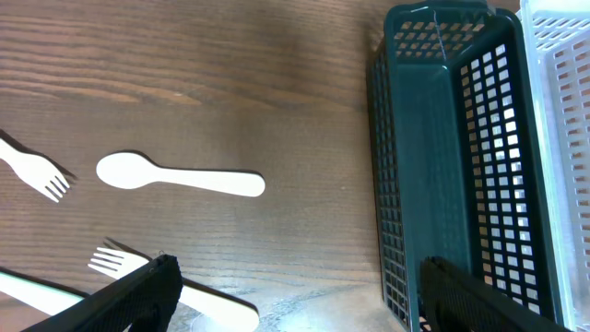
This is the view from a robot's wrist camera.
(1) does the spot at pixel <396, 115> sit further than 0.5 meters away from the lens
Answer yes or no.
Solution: No
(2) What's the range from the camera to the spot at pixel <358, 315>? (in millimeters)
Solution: Looks like 303 millimeters.
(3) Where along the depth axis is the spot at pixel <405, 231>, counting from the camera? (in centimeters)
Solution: The spot at pixel <405, 231> sits about 22.7 centimeters away.
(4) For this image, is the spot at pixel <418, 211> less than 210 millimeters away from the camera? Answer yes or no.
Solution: No
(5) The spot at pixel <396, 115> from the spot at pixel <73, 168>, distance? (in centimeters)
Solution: About 30.0 centimeters.
